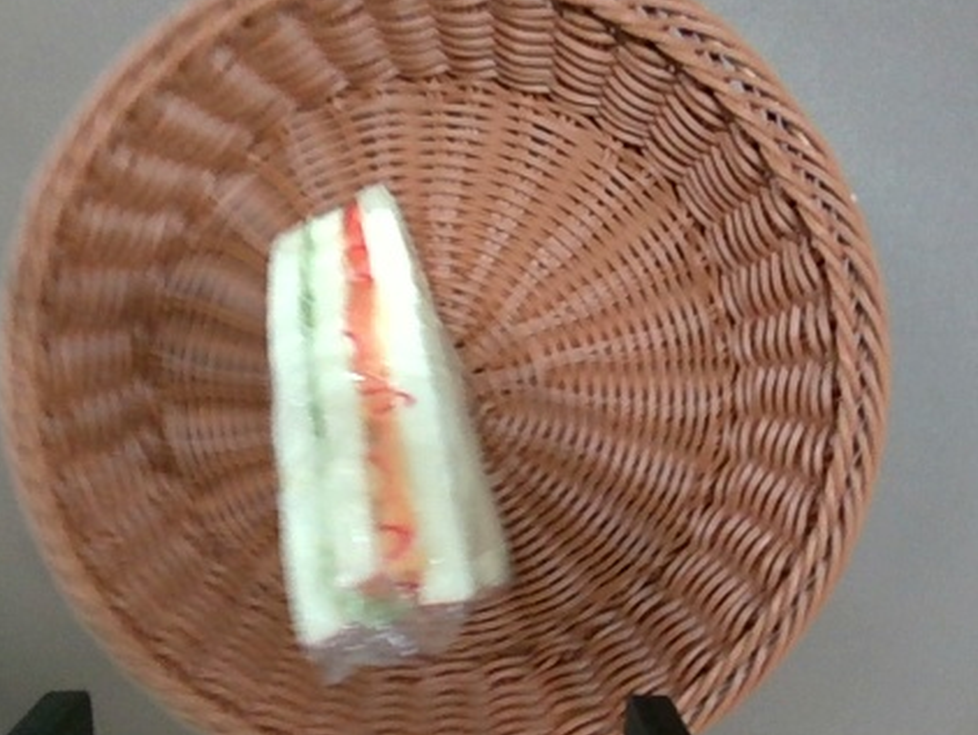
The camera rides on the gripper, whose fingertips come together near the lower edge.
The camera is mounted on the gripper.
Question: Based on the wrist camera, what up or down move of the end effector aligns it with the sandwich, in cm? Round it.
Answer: up 3 centimetres

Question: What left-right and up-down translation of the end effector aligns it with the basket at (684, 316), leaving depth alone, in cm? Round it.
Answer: right 10 centimetres, then up 6 centimetres

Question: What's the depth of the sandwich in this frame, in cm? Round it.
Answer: 25 centimetres

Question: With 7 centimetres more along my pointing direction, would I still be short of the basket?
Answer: yes

